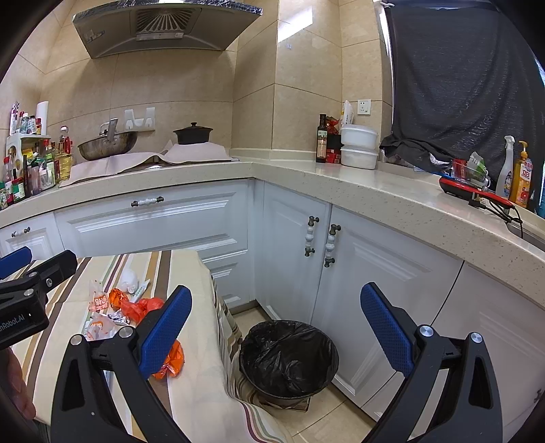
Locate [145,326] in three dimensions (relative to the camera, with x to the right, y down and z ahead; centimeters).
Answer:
(-5.8, 4.3, 7.3)

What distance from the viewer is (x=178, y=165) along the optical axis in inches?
26.08

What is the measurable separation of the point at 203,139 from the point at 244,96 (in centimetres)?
39.5

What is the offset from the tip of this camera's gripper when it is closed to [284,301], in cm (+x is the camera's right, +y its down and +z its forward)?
(3.6, 25.6, 68.1)

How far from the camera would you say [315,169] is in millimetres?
603

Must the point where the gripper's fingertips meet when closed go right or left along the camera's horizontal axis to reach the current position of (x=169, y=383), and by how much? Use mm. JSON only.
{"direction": "left", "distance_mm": 148}

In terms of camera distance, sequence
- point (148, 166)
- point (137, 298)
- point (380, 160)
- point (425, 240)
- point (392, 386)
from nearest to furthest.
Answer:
point (425, 240)
point (137, 298)
point (392, 386)
point (148, 166)
point (380, 160)

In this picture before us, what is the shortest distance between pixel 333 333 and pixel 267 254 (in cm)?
41.8

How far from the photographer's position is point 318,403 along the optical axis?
0.60 metres

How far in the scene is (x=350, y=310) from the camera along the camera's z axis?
0.51 m

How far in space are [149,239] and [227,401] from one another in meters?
0.64

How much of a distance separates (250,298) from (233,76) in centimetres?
137.2

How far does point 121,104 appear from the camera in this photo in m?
0.79

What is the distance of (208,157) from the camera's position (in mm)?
785

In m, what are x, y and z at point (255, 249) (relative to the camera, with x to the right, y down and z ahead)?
(-0.090, 0.092, 0.944)

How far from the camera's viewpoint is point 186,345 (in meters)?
0.28

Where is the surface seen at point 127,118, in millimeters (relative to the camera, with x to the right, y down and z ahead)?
(-791, -592, 797)

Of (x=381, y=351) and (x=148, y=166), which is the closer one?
(x=381, y=351)

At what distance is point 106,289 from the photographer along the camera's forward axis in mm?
356

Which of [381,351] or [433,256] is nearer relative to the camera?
[433,256]

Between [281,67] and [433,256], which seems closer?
[433,256]

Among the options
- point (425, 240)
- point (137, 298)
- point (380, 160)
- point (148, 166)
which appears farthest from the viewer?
point (380, 160)

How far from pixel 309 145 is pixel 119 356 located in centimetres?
107.4

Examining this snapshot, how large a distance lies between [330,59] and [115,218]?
128.8 centimetres

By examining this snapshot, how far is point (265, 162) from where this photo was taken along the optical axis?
763 millimetres

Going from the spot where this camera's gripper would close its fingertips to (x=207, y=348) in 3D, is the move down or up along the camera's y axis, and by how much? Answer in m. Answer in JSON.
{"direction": "down", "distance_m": 0.151}

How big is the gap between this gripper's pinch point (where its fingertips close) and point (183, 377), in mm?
233
